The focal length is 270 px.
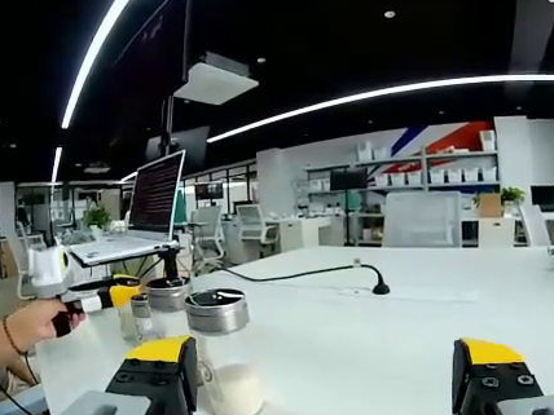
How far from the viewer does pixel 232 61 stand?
2903 millimetres

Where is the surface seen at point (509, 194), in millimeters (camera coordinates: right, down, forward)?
(2439, -172, 2124)

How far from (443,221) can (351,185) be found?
273.0 cm

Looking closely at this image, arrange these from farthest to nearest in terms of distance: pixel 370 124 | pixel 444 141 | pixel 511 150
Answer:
1. pixel 370 124
2. pixel 444 141
3. pixel 511 150

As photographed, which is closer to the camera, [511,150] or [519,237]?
[519,237]

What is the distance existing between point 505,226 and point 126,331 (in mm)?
2941

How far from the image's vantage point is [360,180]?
3853mm

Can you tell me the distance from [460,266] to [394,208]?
32.51 inches

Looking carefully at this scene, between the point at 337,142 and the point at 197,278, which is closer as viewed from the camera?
the point at 197,278

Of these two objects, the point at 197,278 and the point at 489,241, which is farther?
the point at 489,241

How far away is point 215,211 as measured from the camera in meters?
3.11

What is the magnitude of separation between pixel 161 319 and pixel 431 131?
17.767 ft

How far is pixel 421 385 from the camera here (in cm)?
20.8

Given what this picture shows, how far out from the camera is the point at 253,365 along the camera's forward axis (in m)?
0.22

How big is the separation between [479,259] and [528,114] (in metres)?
4.89

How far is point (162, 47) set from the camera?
605 mm

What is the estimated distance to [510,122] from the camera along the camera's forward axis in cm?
334.8

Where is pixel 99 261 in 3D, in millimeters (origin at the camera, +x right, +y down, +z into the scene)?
(-410, 114, 514)

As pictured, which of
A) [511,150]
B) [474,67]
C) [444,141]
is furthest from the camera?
[444,141]

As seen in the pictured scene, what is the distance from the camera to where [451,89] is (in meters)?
3.54

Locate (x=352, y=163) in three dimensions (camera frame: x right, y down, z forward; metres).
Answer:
(1.537, -0.918, 5.412)

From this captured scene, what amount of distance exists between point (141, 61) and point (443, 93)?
15.226 ft

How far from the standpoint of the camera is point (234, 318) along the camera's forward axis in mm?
203
